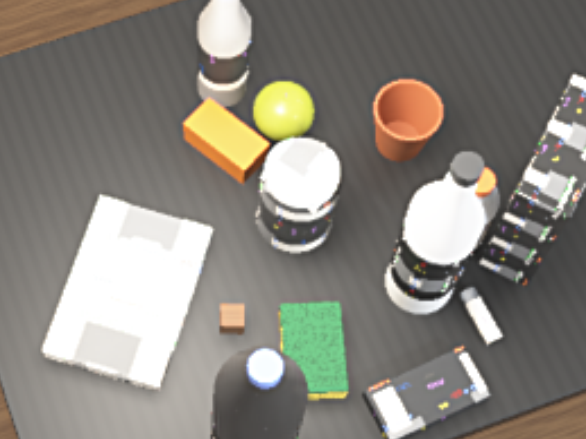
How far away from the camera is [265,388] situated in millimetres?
1195

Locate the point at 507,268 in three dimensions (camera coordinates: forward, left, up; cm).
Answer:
(155.5, -24.1, -5.5)

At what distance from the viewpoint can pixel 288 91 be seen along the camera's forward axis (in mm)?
1581

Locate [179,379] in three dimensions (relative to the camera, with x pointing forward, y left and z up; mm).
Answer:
(1499, 125, -176)

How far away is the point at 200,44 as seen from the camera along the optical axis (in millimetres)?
1541

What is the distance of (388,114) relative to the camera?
1625mm

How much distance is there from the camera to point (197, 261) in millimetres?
1535

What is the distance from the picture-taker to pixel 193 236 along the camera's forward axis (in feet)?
5.075

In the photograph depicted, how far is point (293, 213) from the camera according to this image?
1.467 meters

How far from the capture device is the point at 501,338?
5.037 feet

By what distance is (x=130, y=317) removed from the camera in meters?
1.502

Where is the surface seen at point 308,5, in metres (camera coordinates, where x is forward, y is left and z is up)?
(1.707, -0.019, 0.267)
